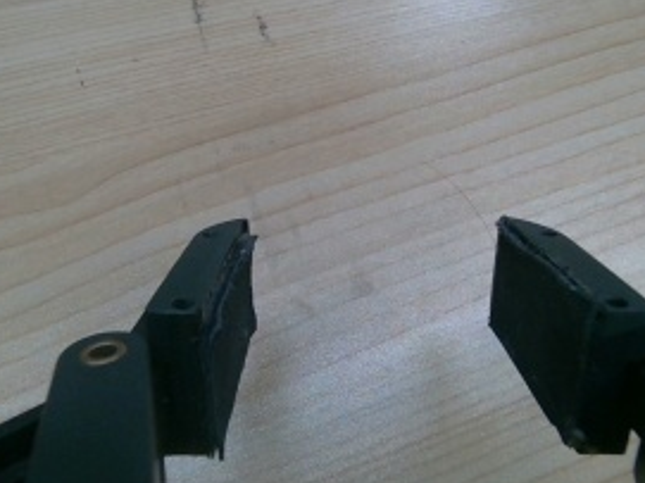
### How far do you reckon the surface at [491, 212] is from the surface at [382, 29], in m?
I'd say 0.078 metres.

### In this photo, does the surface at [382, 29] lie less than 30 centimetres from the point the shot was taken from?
yes

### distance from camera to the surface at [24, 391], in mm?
That's 126 millimetres.

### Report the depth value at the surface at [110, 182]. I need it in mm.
The surface at [110, 182] sits about 152 millimetres away.

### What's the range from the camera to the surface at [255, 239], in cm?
About 14.2 centimetres from the camera.

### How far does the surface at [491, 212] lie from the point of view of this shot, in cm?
About 14.7 centimetres from the camera.

